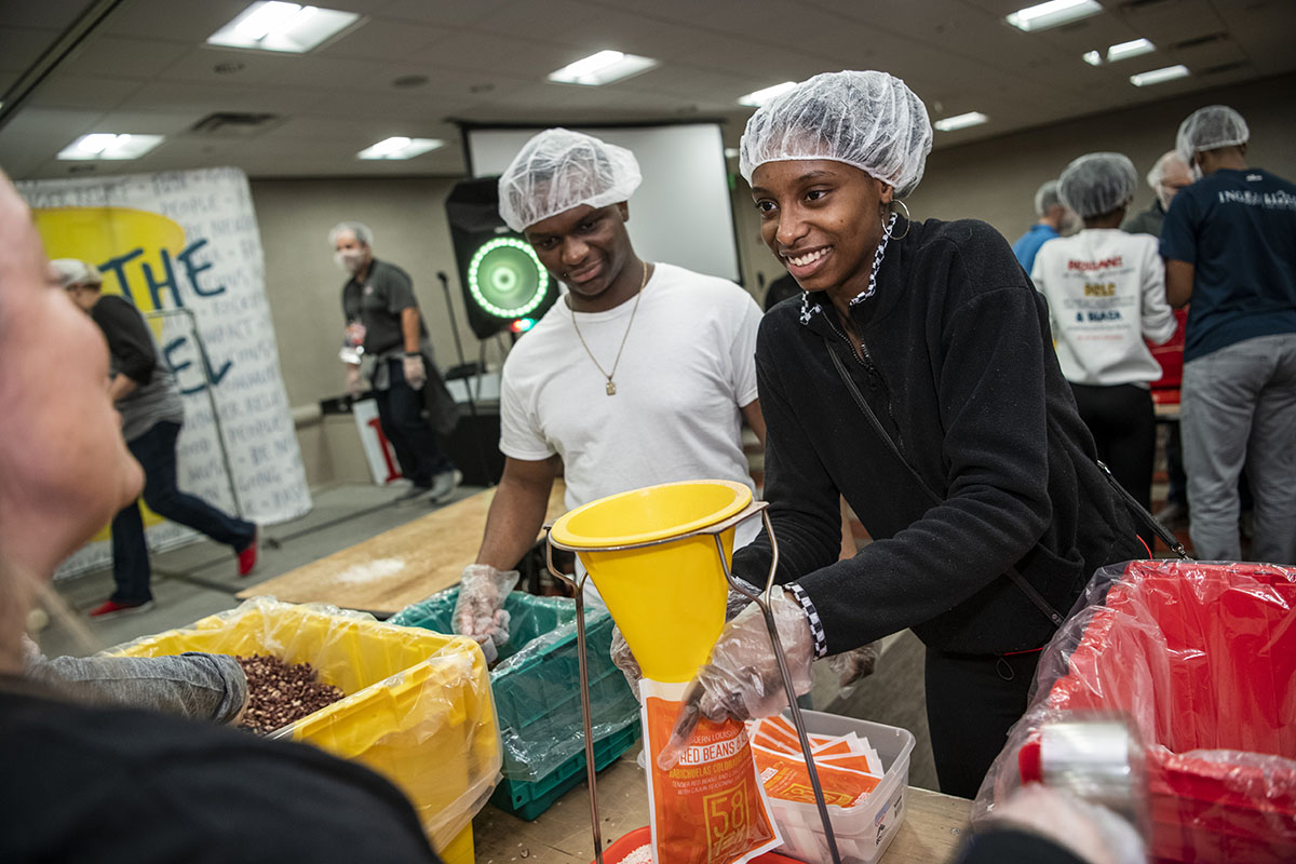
The distance separating the clear plastic bag liner seen at (381, 702) and the gray sleeve seen at (150, 683) is roughly 1.0 feet.
From the lens, the green plastic crate seen at (545, 694) is about 5.2 feet away.
Subtracting the depth of the surface at (863, 203) from that of the surface at (637, 377) gives 1.8 feet.
The depth of the clear plastic bag liner seen at (381, 702) is 4.4 feet.
The segment joining the green plastic crate seen at (545, 694) and the surface at (1035, 595) has a length of 2.4 feet.
The vector from the surface at (216, 694) to the surface at (637, 377) has a length of 3.3 feet.
From the lens, the gray sleeve seen at (150, 683) is about 4.4 feet away.
In camera coordinates, the surface at (1035, 595) has a depth of 4.8 feet.
